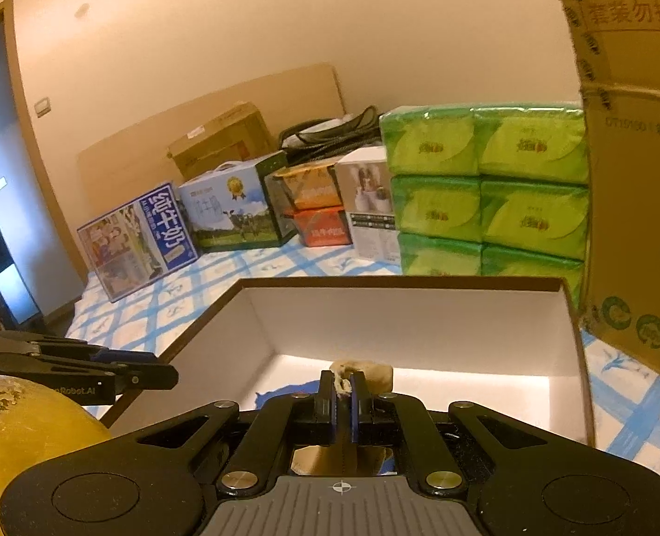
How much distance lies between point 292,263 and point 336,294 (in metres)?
0.355

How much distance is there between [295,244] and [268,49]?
126.2 centimetres

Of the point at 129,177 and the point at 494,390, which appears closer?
the point at 494,390

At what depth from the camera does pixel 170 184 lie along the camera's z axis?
811 millimetres

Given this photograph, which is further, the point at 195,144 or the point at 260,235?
the point at 195,144

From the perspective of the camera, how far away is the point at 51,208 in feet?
4.296

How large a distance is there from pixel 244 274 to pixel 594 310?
0.622 m

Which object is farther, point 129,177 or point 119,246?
point 129,177

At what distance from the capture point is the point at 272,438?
0.232ft

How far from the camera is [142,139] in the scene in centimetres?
134.6

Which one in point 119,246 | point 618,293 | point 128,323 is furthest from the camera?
point 119,246

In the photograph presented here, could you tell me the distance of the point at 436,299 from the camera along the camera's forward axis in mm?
299

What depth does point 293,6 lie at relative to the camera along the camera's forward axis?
142.6 cm

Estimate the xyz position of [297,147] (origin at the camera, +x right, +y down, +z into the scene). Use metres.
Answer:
(-0.131, -0.486, 1.342)

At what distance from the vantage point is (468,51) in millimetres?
870

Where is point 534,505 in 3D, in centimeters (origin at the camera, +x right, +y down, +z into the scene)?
(3.5, 3.9, 4.1)

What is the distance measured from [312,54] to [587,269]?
5.601 ft

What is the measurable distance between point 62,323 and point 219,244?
2471 millimetres

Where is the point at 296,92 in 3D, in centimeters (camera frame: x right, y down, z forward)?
(-17.0, -87.6, 158.1)

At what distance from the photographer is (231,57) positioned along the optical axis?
1.425 m

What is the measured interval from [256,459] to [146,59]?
181.0cm

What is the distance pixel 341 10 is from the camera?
129.1 cm

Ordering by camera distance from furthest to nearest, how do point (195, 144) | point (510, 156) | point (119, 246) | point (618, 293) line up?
point (195, 144)
point (119, 246)
point (510, 156)
point (618, 293)
